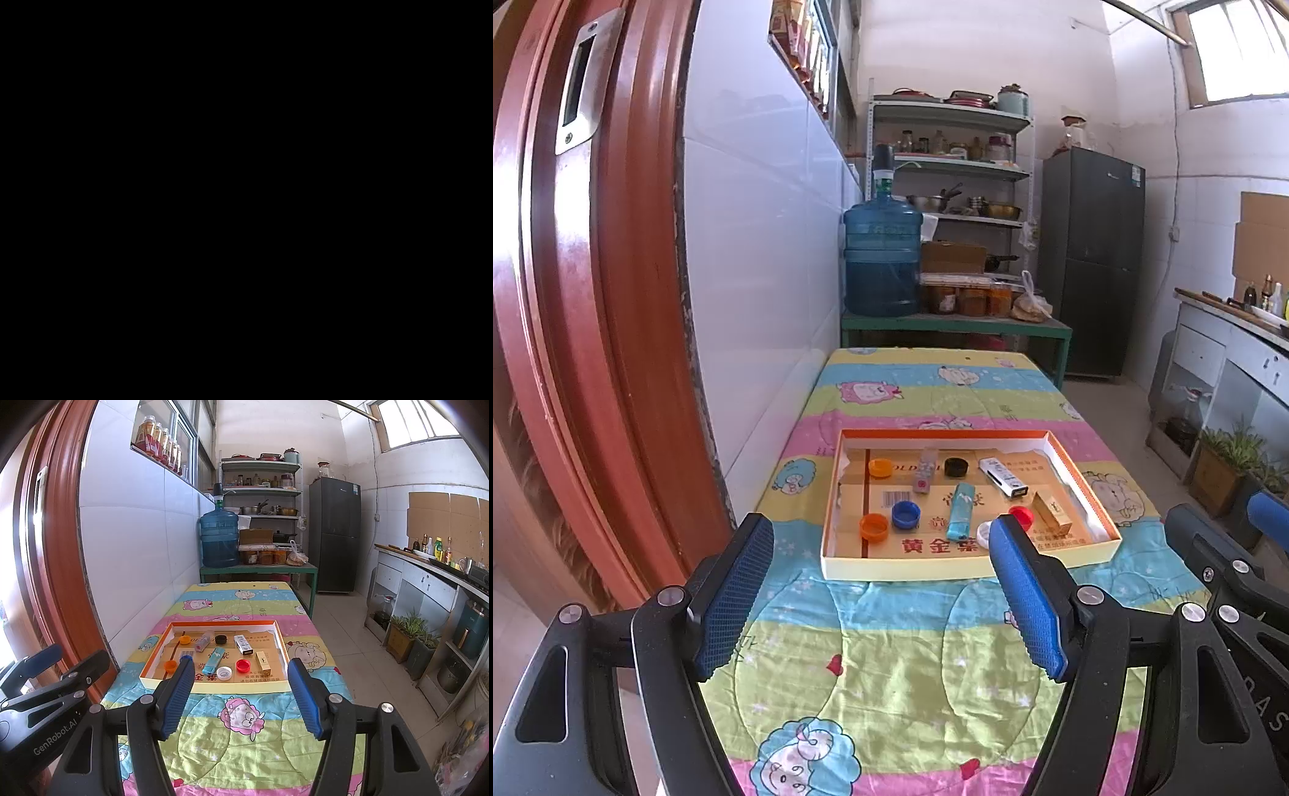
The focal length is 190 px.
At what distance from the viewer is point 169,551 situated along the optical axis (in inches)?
27.60

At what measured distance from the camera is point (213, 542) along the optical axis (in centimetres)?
120.7

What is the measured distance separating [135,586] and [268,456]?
2.308m

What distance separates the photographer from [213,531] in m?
1.158

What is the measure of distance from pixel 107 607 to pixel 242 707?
0.356 meters

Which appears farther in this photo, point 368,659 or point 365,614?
point 365,614

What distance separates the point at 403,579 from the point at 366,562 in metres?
1.221

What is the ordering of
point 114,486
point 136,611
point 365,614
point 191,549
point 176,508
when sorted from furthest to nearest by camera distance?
1. point 365,614
2. point 191,549
3. point 176,508
4. point 136,611
5. point 114,486

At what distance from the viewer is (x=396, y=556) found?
0.971 meters

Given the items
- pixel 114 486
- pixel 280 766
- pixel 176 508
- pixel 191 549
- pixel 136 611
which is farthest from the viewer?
pixel 191 549

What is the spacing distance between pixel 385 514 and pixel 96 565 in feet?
8.171

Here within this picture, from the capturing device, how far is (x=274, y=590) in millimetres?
838

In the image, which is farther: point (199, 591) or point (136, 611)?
point (199, 591)

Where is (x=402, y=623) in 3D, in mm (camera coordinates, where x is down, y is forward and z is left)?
(81, 1016, -1183)

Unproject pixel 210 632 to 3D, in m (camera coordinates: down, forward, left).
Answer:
(0.052, 0.492, 0.087)

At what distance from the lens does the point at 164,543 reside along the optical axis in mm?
641

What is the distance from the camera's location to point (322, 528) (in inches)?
73.59

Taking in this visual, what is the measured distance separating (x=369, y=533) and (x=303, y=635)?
2.243 meters

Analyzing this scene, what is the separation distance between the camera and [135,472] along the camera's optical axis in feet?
1.172

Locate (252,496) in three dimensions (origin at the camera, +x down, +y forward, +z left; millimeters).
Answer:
(-1551, 2142, -127)

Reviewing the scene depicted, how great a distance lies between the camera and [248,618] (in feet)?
1.963

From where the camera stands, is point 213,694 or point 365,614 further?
point 365,614

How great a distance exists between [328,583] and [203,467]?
2054mm
